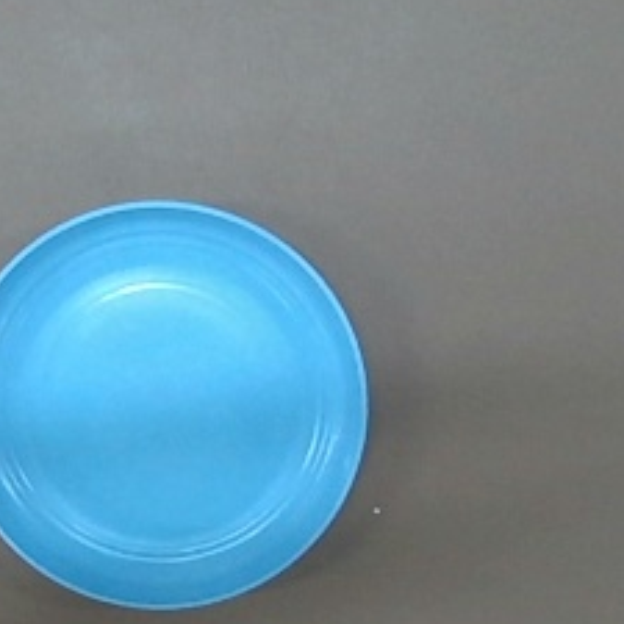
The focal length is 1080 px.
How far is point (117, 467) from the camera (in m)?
0.537
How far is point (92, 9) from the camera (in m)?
0.504
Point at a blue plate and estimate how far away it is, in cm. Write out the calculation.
Pixel: (162, 389)
Edge pixels: (15, 548), (304, 260)
Size in the image = √((304 − 15)² + (548 − 260)²) = 408 px
Real size ≈ 19.7 cm
Depth = focal length × real size ÷ size in the image = 1080 × 19.7 ÷ 408 = 52.1 cm
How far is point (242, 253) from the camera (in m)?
0.511
